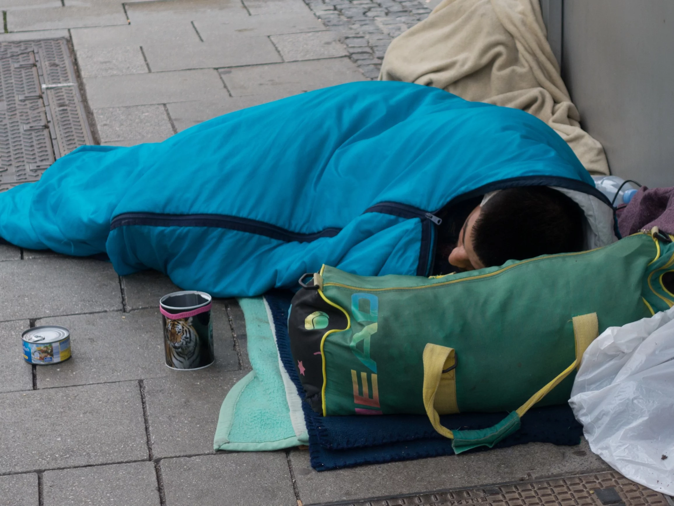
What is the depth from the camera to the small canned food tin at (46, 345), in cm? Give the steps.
Opposite edges: (22, 345), (70, 346)
Actual span across the line of sight ≈ 14.3 cm
Span in pixels = √((70 − 22)² + (346 − 345)²) = 48 px
Focal length ≈ 800 px
Depth = focal length × actual span / span in pixels = 800 × 14.3 / 48 = 238.3 cm
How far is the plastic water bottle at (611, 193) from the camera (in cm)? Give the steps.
Opposite edges: (591, 176), (636, 190)
Actual span across the line of sight ≈ 19.4 cm
Span in pixels = √((636 − 591)² + (190 − 176)²) = 47 px
Depth = focal length × actual span / span in pixels = 800 × 19.4 / 47 = 330.2 cm
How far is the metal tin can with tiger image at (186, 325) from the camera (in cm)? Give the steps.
Opposite edges: (185, 290), (188, 369)
Actual span across the line of sight ≈ 23.4 cm
Span in pixels = √((188 − 185)² + (369 − 290)²) = 79 px
Depth = focal length × actual span / span in pixels = 800 × 23.4 / 79 = 237.0 cm
